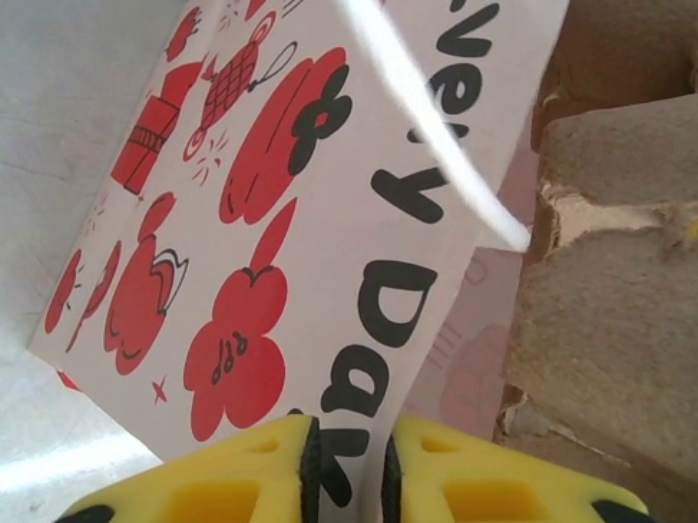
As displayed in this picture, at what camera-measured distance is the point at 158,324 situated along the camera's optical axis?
0.174 meters

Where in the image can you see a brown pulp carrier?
(668, 272)

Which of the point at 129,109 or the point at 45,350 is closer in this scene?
the point at 45,350

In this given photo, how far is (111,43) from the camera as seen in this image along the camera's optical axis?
294mm

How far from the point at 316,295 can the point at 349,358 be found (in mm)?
18

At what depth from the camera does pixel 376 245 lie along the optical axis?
109 mm

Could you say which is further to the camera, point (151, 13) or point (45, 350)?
point (151, 13)

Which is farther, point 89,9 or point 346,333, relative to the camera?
point 89,9

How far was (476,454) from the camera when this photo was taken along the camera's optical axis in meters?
0.075

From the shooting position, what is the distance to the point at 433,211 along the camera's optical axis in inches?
3.96

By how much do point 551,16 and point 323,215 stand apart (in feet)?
0.198

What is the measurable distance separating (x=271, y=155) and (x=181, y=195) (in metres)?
0.058

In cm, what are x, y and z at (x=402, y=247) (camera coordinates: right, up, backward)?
(1.0, 0.3, -10.3)

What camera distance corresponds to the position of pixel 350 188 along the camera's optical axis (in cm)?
12.1

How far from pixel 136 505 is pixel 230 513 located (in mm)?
13

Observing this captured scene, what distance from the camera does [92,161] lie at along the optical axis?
11.47 inches

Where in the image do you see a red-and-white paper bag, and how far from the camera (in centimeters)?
[281,171], 14.7 centimeters

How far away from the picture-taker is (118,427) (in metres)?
0.309

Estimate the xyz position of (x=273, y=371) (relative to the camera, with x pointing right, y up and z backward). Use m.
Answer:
(-0.016, -0.023, -0.121)
